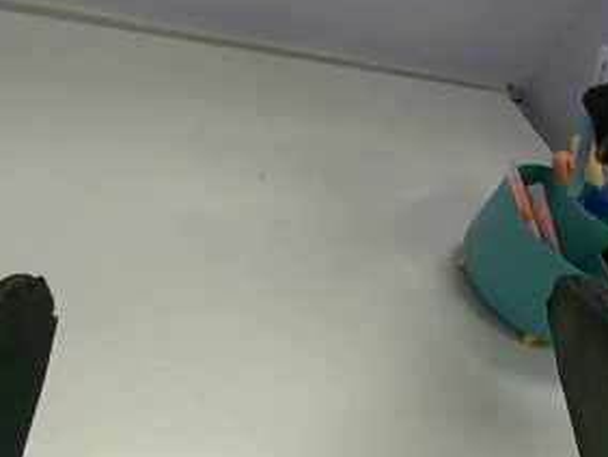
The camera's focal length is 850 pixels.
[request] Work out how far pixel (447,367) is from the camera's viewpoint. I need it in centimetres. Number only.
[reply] 65.4
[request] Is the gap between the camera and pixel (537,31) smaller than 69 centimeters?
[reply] no
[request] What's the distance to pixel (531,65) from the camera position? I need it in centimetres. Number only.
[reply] 112.7
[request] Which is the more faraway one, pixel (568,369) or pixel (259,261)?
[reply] pixel (259,261)
